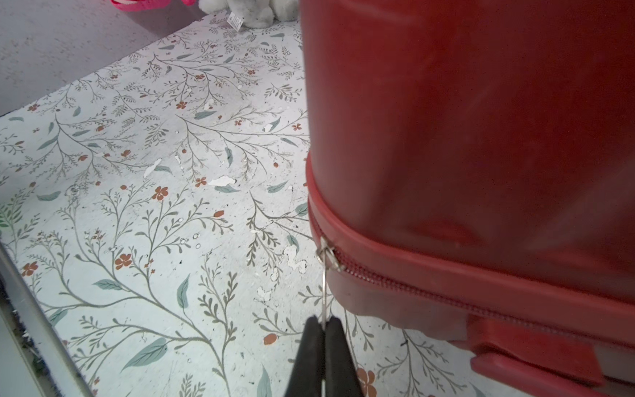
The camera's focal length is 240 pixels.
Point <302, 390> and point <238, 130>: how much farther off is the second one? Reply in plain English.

The camera's distance to point <238, 130> is greater than its distance to point <302, 390> by 29 centimetres.

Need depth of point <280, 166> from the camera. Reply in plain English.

Point <280, 166> sits 31 centimetres from the camera.

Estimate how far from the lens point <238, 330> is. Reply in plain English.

Looking through the camera, point <238, 330> is about 21 centimetres away.

